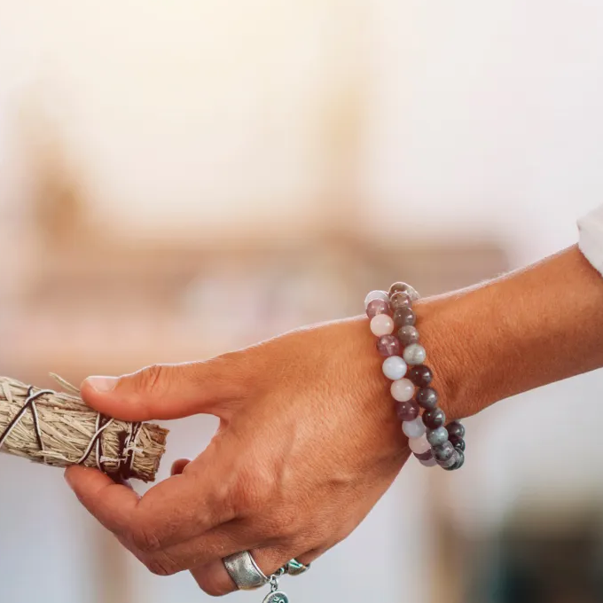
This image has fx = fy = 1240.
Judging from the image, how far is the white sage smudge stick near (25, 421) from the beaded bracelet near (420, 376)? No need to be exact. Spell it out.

Fifteen centimetres.

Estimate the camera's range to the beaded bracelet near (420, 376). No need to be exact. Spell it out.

Forty-three centimetres.

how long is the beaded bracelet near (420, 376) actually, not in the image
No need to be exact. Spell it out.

Seven centimetres.

